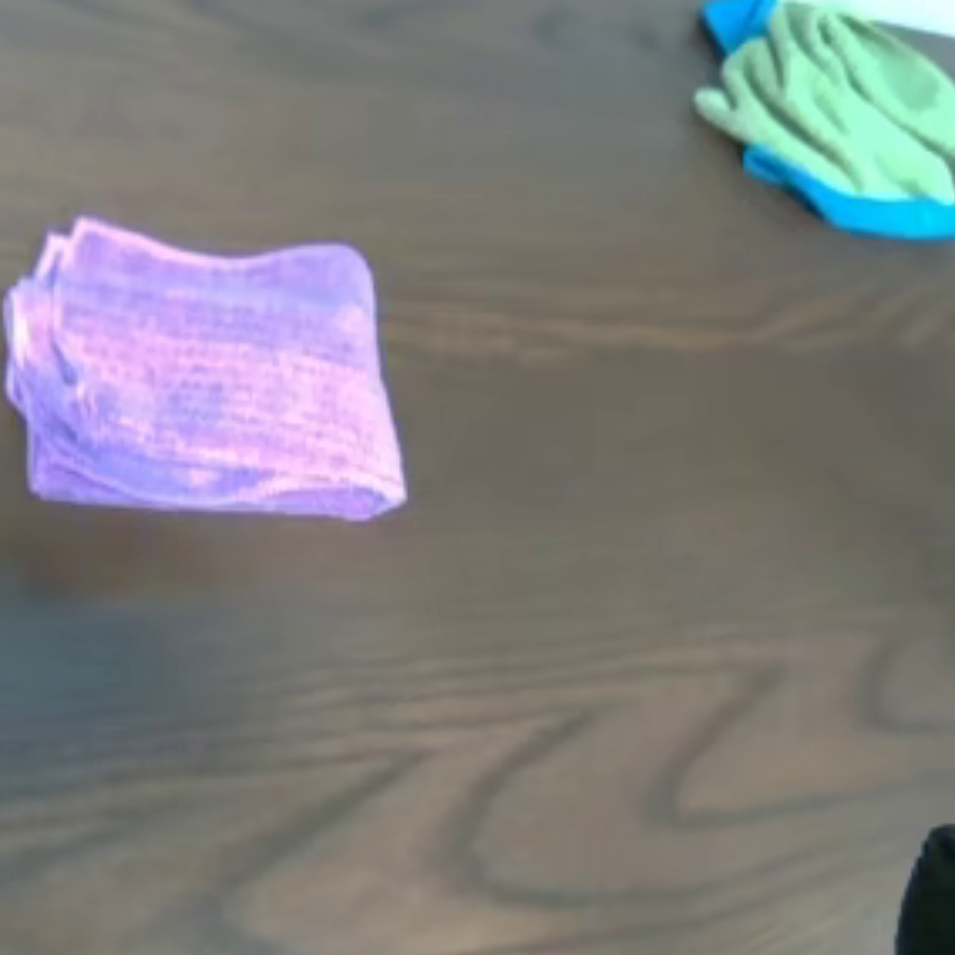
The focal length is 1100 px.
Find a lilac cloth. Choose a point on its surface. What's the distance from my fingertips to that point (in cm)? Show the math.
Where the fingertips would meet: at (418, 876), depth ≈ 9.5 cm
Lilac cloth: at (193, 385), depth ≈ 40.5 cm
Forward = object depth - fingertip depth = 40.5 - 9.5 = 31.0 cm
Right of the fingertips ≈ -8.6 cm
Down from the fingertips ≈ -7.3 cm
Straight-line distance = sqrt(forward^2 + right^2 + down^2) = sqrt(31.0^2 + (-8.6)^2 + (-7.3)^2) = 33.0 cm
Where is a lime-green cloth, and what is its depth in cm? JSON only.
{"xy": [835, 99], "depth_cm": 72.4}
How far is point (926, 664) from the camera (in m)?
0.549
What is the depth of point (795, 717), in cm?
49.4
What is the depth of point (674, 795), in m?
0.446
